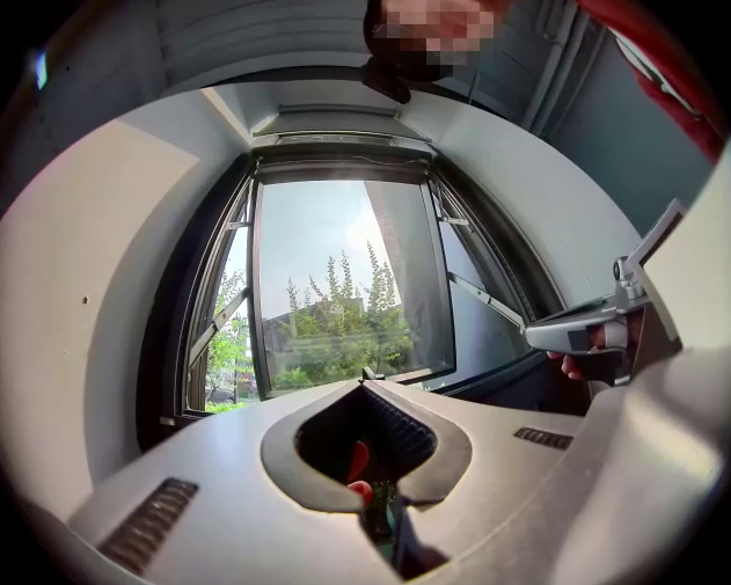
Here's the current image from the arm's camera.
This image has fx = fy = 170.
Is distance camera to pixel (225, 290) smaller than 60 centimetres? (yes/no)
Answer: yes
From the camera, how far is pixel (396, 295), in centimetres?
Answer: about 62.1 centimetres
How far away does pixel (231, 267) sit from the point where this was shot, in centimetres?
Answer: about 41.8 centimetres
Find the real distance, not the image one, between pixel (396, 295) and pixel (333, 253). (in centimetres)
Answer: about 26.9 centimetres
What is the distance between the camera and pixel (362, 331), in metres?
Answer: about 0.585 metres
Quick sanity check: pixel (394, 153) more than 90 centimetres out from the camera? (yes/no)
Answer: no
